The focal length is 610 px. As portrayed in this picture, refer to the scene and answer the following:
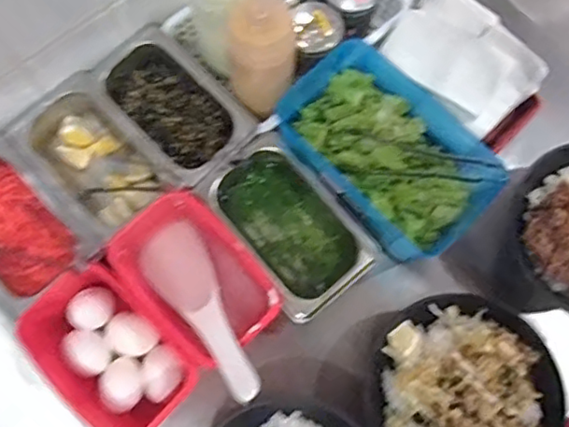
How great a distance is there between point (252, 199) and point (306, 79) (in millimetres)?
140

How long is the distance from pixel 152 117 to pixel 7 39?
182 millimetres

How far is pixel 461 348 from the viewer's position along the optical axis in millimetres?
596

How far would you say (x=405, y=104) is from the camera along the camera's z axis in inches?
24.46

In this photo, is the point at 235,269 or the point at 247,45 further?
the point at 235,269

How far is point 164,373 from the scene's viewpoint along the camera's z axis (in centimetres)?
59.4

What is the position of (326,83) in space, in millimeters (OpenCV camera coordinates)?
(45, -138, 639)

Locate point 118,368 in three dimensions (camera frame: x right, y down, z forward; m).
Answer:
(-0.162, 0.150, 0.599)

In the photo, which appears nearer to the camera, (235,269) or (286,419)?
(286,419)

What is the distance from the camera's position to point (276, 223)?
0.655 metres

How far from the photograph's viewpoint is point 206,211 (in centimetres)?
59.9

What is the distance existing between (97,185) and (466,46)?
1.384 feet

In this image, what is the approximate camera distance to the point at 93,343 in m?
0.603

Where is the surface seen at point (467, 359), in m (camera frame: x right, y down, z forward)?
(0.170, 0.135, 0.574)

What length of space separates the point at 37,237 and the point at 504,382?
485mm

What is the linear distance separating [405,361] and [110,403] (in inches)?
11.18

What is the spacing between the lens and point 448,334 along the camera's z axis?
0.602 metres

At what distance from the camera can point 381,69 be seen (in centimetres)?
61.7

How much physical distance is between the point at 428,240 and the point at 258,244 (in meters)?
0.177

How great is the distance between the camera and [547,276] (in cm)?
61.8

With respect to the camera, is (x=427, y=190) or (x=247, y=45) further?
(x=427, y=190)
